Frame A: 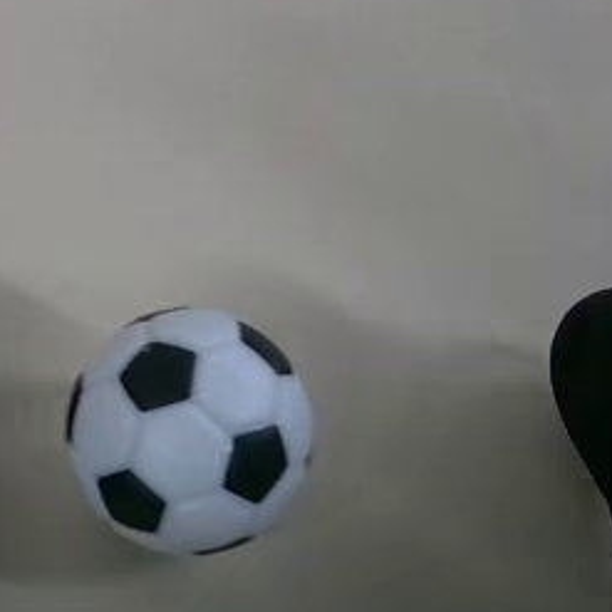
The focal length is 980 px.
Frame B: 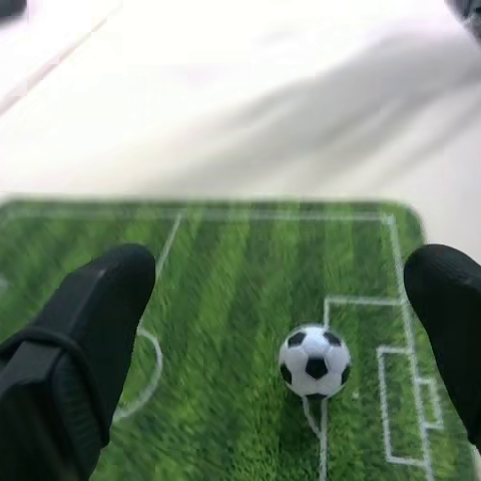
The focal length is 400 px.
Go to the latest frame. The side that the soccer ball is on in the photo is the right.
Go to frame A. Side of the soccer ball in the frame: left.
